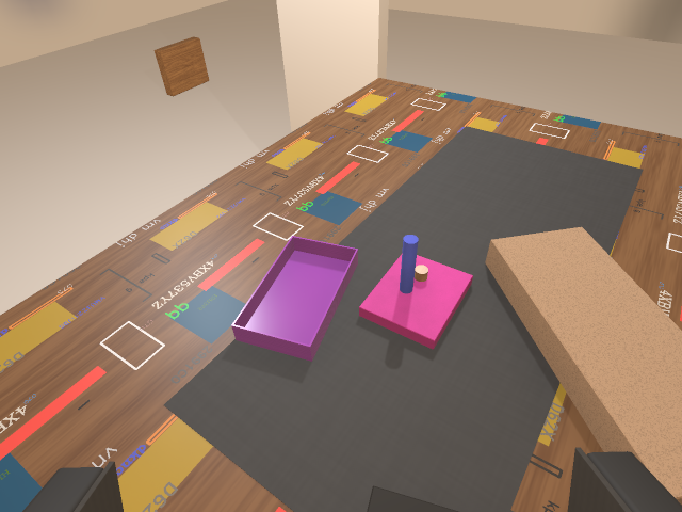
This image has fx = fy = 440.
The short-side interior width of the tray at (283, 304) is 7 centimeters.
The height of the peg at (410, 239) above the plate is 6 centimeters.
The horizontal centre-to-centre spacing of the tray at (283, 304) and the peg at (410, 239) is 10 centimeters.
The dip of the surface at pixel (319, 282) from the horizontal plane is 0 degrees.
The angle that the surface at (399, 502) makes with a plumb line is 90 degrees.
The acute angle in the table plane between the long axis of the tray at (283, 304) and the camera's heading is 21 degrees.
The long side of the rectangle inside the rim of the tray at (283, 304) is 12 centimeters.
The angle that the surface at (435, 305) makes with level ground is 0 degrees.
